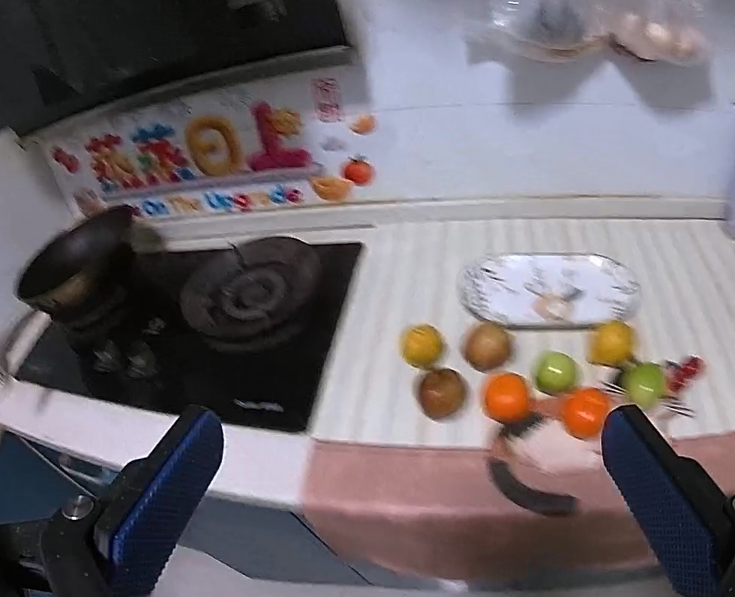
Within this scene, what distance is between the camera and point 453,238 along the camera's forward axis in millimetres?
825

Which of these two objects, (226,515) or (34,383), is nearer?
(226,515)

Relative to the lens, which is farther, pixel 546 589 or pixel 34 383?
pixel 546 589

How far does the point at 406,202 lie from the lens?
2.829 ft

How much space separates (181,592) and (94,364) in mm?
845

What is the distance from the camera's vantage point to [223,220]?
37.98 inches

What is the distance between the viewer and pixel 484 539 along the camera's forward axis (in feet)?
1.601

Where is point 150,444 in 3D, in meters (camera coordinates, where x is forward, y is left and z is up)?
(0.610, 0.327, -0.219)

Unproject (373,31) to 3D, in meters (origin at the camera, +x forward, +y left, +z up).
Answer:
(0.639, -0.001, 0.419)

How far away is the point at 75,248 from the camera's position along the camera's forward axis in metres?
0.874

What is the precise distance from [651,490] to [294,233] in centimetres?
89.1

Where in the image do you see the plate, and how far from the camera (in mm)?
(551, 286), 682 mm

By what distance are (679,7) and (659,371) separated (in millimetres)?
497

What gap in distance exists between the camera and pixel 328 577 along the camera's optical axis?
0.967m

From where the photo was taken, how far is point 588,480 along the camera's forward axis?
458mm

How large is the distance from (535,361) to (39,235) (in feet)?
3.870

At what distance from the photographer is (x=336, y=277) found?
0.801m

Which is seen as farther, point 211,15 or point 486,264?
point 486,264

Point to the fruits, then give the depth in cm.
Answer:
(506, 396), 52.0 cm
